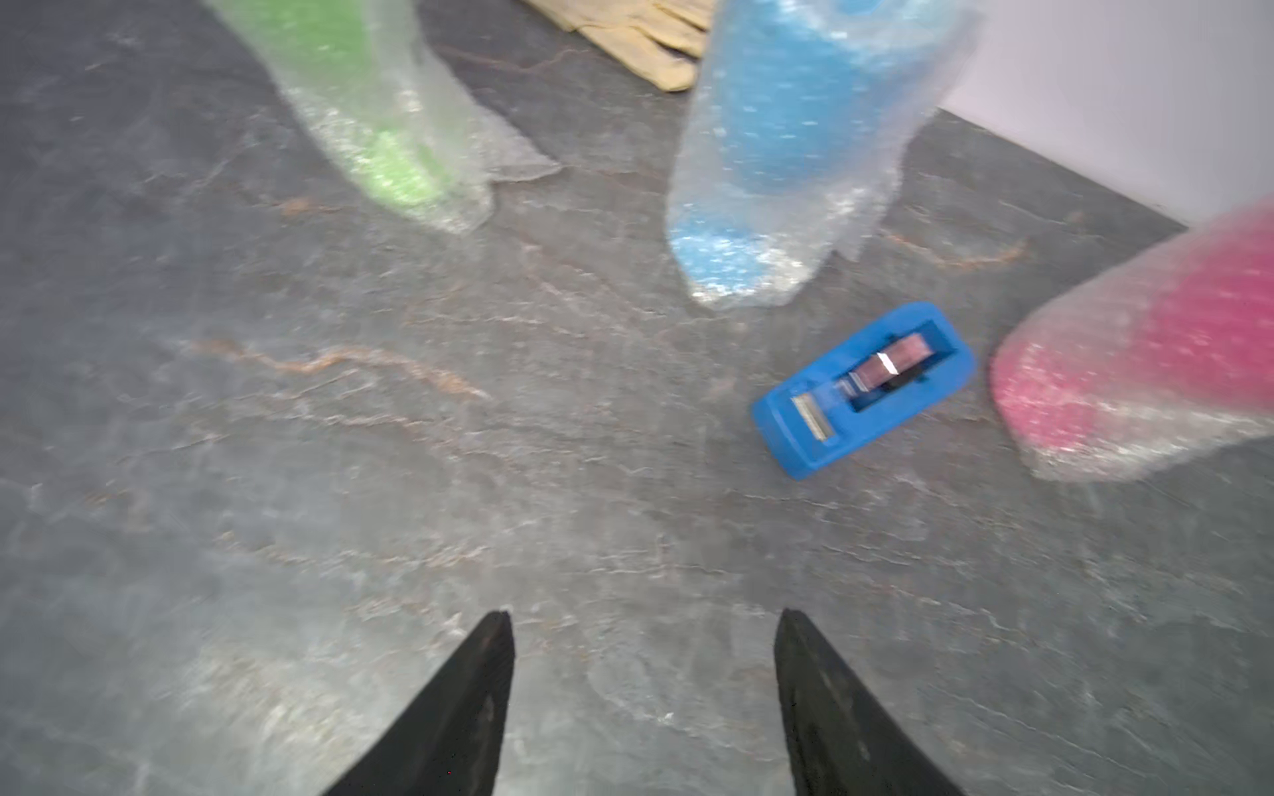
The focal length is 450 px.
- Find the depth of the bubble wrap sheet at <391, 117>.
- That's 245 millimetres.
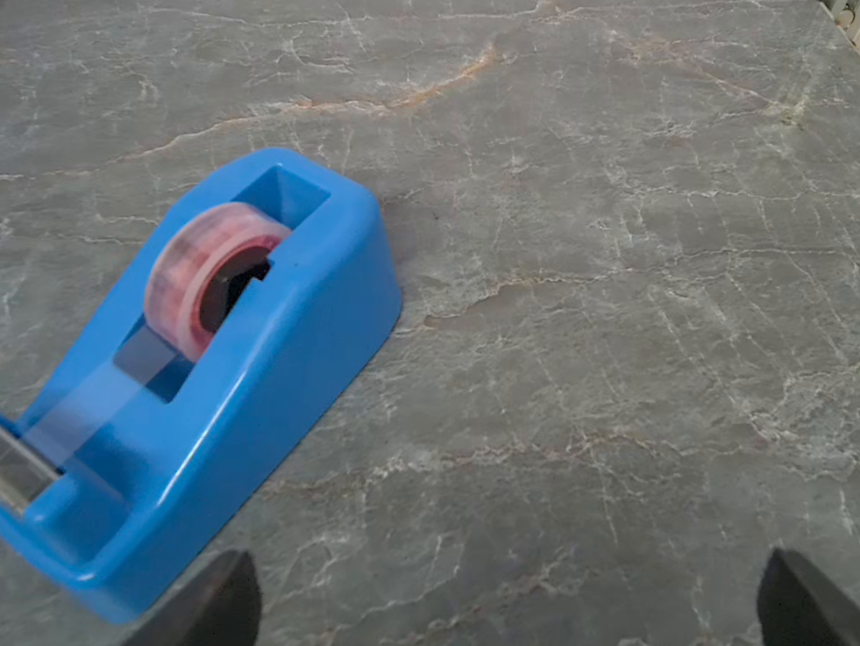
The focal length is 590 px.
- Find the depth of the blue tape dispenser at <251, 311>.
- That's 155 millimetres.
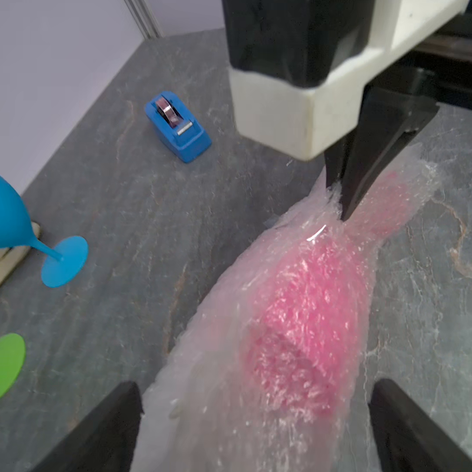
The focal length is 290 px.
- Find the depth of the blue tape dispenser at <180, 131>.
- That's 412 millimetres.
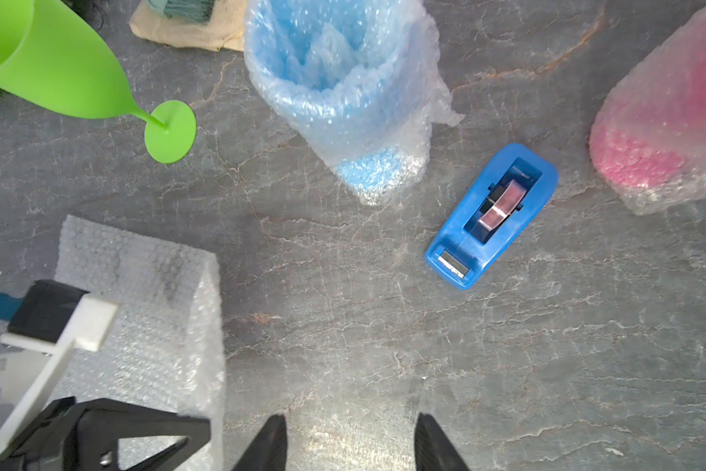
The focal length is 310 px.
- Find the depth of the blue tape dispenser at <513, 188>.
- That's 239 millimetres.
